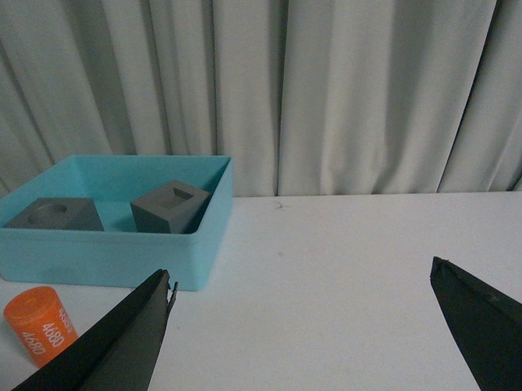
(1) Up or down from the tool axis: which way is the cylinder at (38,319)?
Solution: Down
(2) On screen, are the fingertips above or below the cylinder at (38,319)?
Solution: Above
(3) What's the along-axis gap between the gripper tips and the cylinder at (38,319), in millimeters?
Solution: 141 millimeters
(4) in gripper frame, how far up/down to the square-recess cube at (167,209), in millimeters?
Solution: Down 179 millimeters
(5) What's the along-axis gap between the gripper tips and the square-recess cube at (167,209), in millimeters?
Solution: 324 millimeters
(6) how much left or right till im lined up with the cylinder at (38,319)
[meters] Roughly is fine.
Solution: Left 0.23 meters
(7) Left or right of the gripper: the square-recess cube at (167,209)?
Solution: Left
